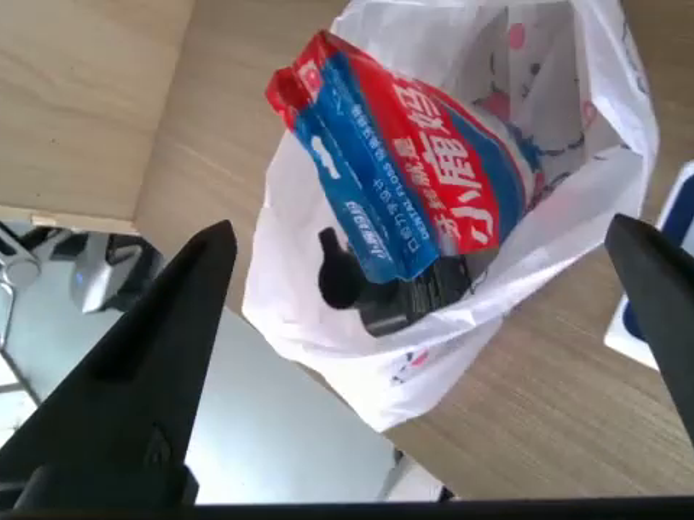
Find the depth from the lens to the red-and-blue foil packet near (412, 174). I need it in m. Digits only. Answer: 0.253
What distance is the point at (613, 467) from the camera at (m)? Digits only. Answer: 0.278
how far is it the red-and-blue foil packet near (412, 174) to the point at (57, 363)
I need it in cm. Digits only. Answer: 232.4
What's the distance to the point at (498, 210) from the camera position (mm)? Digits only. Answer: 272
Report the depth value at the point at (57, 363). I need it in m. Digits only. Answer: 2.127
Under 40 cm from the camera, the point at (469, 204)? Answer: yes
